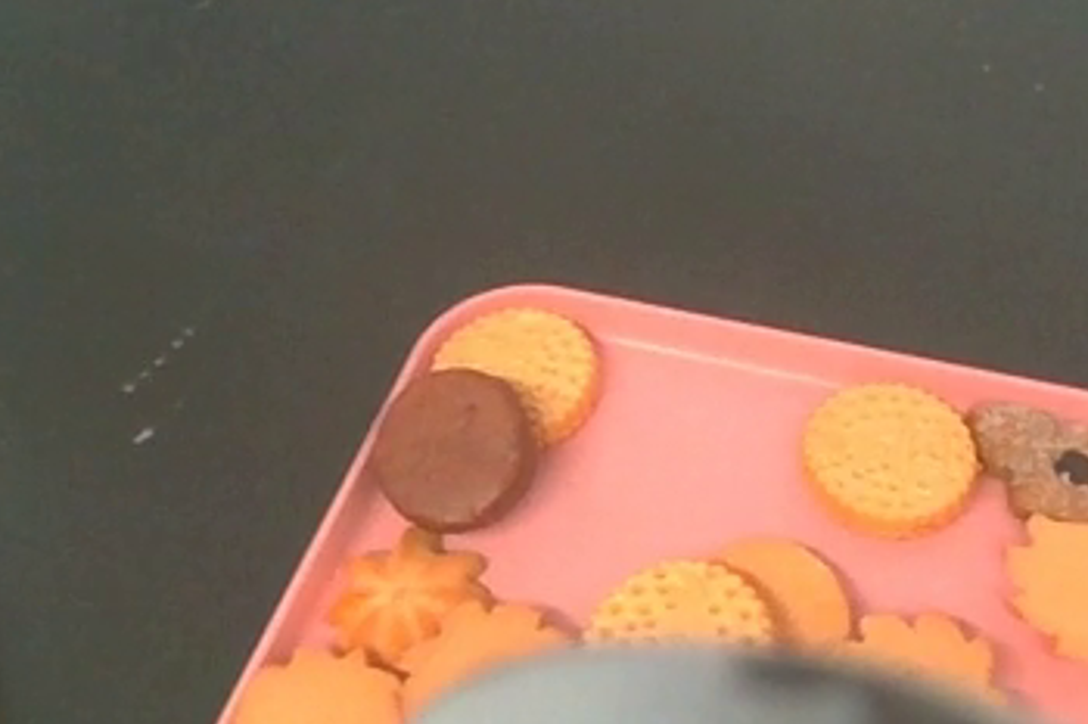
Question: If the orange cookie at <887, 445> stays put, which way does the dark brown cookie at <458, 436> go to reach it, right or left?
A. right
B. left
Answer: A

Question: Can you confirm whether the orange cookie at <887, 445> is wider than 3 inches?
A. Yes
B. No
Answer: B

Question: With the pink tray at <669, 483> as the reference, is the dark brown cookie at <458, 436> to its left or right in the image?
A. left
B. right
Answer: A

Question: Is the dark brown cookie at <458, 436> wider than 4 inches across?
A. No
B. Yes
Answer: A

